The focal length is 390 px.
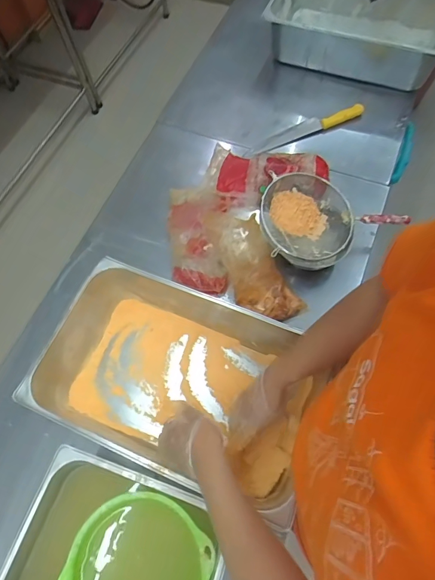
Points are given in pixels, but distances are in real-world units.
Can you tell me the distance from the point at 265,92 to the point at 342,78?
23.5 cm

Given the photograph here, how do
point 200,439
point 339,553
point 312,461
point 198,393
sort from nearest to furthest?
point 339,553 → point 312,461 → point 200,439 → point 198,393

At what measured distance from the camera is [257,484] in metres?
0.715

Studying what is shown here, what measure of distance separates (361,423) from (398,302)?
4.58 inches

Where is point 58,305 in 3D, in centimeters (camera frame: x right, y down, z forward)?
(-37.5, 3.7, 92.6)

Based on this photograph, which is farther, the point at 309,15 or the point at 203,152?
the point at 309,15

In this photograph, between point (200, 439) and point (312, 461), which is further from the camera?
point (200, 439)

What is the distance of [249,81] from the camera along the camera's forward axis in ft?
3.906

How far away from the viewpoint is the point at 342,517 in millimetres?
337

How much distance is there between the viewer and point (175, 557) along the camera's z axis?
2.067 ft

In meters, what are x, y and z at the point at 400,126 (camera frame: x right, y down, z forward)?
(0.500, -0.447, 1.071)

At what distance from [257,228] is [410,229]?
1.405 ft

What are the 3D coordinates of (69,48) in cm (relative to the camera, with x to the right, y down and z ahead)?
(-78.4, -127.3, 206.5)

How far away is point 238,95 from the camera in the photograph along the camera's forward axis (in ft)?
3.883

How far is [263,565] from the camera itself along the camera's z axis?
46.3cm

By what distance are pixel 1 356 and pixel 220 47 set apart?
1.929 metres

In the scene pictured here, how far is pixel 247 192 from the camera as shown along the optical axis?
1.019m

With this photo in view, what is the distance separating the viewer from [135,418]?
82.1cm

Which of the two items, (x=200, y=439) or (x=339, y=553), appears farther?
(x=200, y=439)

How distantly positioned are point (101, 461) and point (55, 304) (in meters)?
0.424

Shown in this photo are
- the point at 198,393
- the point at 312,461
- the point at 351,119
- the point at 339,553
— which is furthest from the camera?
the point at 351,119

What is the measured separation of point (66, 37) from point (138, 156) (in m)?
1.327

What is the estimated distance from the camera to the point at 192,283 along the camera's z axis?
0.921 m
